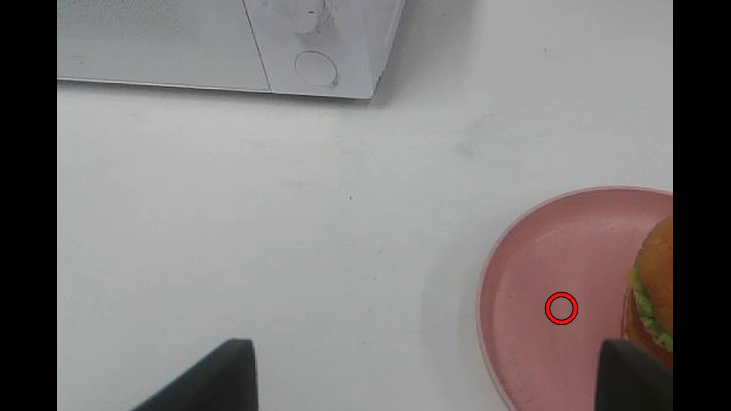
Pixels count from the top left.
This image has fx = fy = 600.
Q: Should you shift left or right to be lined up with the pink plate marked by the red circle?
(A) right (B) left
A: A
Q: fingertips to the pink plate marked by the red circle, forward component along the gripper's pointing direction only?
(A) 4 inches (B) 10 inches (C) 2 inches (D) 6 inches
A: B
